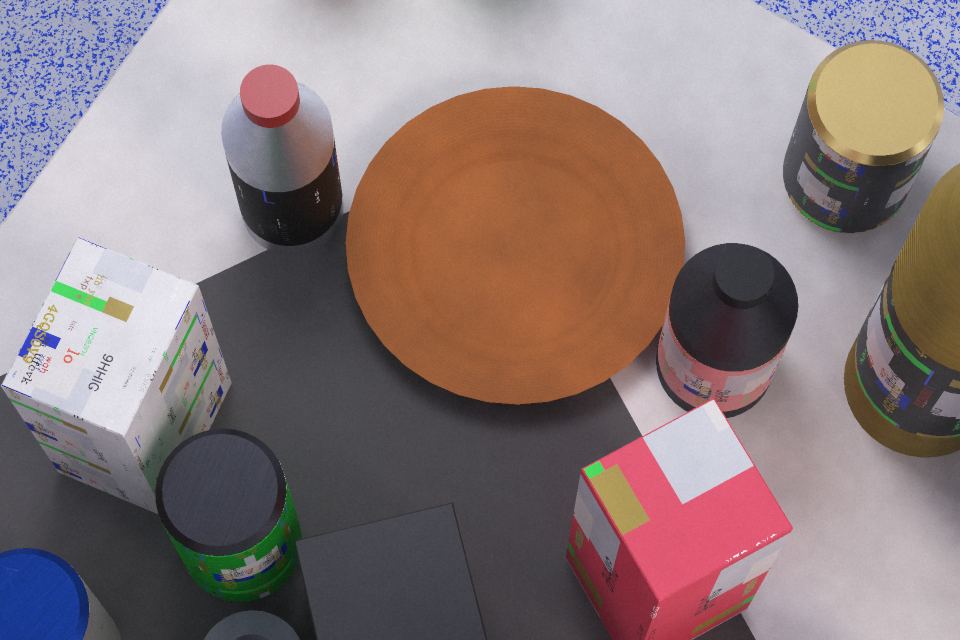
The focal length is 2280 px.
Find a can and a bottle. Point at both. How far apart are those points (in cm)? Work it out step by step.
Can: at (862, 135), depth ≈ 121.9 cm
Bottle: at (283, 162), depth ≈ 119.8 cm
Difference in the image plane ≈ 30.9 cm
Depth difference = 121.9 - 119.8 = 2.1 cm
Distance = √(difference in the image plane² + depth difference²) = √(30.9² + 2.1²) = 31.0 cm
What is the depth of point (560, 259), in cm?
130.8
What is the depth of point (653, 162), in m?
1.314
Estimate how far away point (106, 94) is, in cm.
134.6
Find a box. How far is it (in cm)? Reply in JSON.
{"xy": [674, 530], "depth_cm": 106.5}
